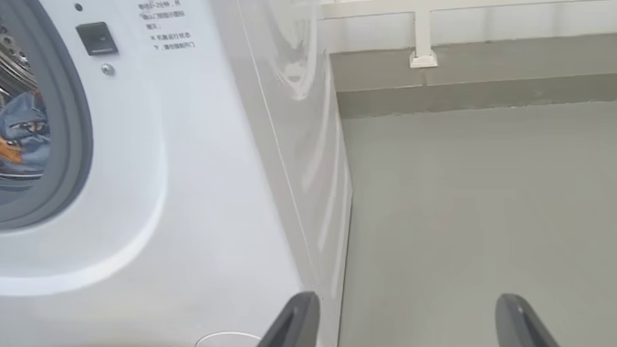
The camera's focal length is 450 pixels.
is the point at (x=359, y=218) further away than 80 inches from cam no
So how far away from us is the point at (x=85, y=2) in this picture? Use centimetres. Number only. 37.2
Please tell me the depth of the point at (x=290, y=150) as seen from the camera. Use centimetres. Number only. 49.0
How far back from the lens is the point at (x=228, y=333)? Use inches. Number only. 21.4
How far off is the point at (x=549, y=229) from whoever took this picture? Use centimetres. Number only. 75.6
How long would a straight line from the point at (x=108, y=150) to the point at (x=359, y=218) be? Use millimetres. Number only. 538
